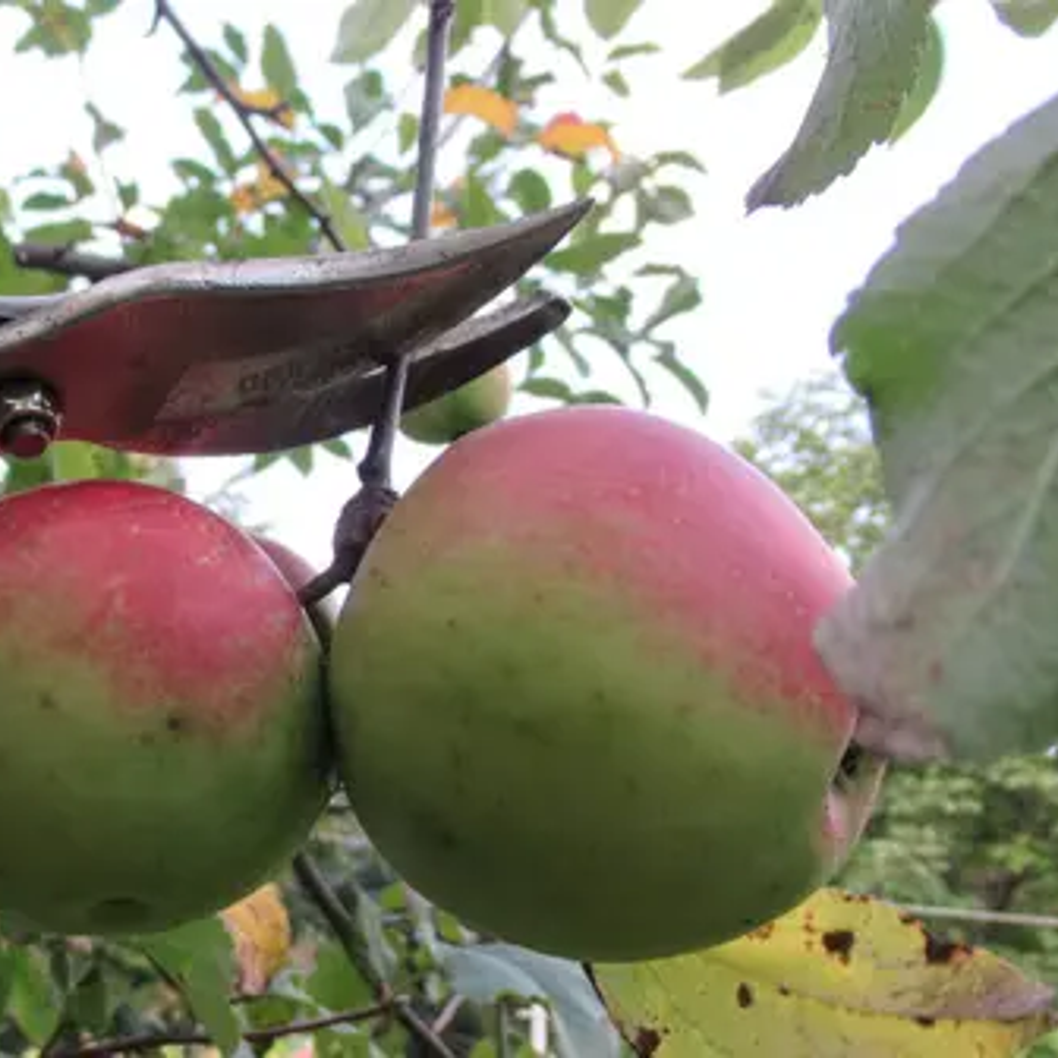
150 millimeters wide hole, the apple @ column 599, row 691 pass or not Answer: Yes
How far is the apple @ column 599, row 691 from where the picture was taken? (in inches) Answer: Looks like 10.5 inches.
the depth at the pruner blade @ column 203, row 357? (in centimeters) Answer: The depth is 30.3 centimeters.
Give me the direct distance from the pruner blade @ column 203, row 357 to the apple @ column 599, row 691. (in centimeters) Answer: It comes to 7.3 centimeters.
